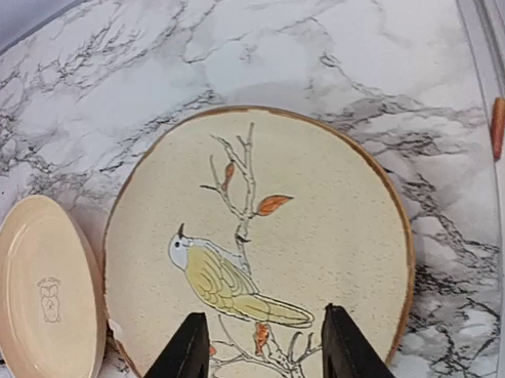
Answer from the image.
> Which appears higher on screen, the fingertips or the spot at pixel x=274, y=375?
the fingertips
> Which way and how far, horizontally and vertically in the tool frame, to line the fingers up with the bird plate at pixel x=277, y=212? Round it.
right: 1 cm, down: 3 cm
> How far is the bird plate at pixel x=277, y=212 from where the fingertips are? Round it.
~10 cm
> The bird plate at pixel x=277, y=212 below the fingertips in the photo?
no
